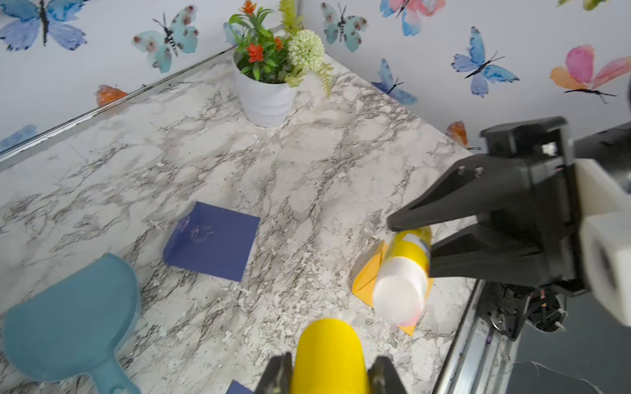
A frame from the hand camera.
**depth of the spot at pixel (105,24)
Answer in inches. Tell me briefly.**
The spot at pixel (105,24) appears at a camera distance of 20.4 inches.

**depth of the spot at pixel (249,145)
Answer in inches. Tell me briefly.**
The spot at pixel (249,145) appears at a camera distance of 23.4 inches.

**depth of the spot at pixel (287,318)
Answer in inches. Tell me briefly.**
The spot at pixel (287,318) appears at a camera distance of 17.3 inches.

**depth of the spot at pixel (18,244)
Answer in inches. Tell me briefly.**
The spot at pixel (18,244) appears at a camera distance of 16.7 inches.

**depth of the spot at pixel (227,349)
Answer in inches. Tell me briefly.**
The spot at pixel (227,349) appears at a camera distance of 16.0 inches.

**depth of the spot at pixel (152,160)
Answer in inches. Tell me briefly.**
The spot at pixel (152,160) appears at a camera distance of 21.1 inches.

